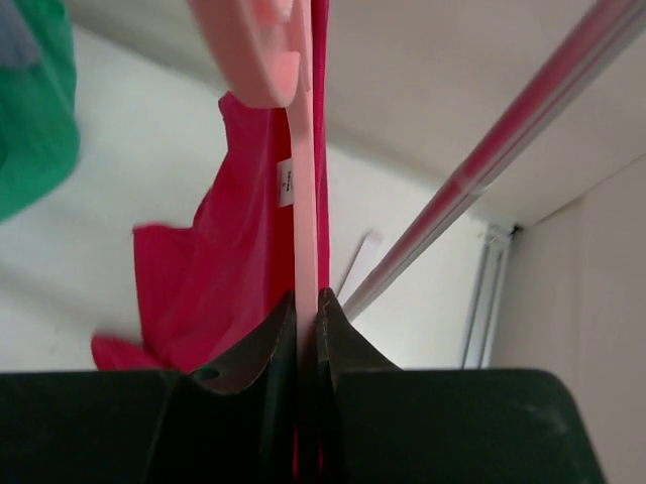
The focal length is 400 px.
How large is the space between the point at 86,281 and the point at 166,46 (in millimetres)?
466

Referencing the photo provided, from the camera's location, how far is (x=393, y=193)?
76.0cm

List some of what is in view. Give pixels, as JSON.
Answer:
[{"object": "red cloth", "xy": [227, 262]}]

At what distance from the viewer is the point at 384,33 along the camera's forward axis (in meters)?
0.57

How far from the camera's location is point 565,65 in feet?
0.50

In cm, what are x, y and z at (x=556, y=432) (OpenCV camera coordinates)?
(1.8, 1.5, 3.1)

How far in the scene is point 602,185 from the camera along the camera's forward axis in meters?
0.65

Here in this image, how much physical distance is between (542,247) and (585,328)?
0.22 m

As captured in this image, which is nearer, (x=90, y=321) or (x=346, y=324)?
(x=346, y=324)

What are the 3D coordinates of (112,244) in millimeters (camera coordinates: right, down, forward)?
(-324, -1, 604)

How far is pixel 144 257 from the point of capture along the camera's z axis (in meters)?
0.59

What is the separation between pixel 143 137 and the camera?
2.254 feet

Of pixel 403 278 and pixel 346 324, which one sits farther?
pixel 403 278

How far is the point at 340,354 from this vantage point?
0.08 meters

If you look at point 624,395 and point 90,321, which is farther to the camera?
point 90,321

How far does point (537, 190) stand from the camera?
2.361 feet

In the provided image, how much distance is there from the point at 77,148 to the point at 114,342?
30.9 cm

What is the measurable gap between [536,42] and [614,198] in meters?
0.27
